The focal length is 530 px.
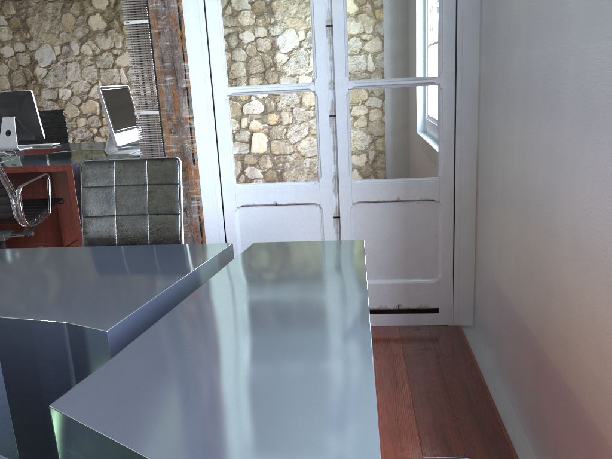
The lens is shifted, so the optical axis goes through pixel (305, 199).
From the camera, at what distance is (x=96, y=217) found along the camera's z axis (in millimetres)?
2198

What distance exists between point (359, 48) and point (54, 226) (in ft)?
9.72

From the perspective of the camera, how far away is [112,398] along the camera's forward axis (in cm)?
97

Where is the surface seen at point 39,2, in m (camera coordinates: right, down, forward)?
(-2.67, -1.98, 5.30)

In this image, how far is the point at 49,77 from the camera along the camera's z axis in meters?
5.46

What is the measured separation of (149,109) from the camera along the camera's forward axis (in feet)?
8.04

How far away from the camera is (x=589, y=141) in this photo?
1245mm

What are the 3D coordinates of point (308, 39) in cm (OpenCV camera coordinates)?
(1, -71, 233)

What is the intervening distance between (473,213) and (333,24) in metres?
1.06

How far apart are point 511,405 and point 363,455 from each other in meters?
1.41

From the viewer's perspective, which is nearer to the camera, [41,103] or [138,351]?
[138,351]

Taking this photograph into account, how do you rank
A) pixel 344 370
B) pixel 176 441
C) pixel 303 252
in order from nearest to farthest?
pixel 176 441
pixel 344 370
pixel 303 252

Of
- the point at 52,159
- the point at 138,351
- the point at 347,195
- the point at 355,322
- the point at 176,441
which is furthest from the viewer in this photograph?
the point at 52,159

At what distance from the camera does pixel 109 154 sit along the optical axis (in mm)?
3825

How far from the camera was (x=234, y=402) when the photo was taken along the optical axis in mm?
935

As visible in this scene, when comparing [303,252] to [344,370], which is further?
[303,252]

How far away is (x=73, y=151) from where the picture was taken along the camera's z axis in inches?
163

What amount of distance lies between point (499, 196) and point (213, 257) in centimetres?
111

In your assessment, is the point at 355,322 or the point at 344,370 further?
the point at 355,322

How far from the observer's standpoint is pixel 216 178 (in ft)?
8.19

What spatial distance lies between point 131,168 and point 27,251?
0.51 m

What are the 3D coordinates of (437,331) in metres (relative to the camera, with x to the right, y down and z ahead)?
(0.63, 0.63, 2.52)

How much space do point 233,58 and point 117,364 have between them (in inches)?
63.7
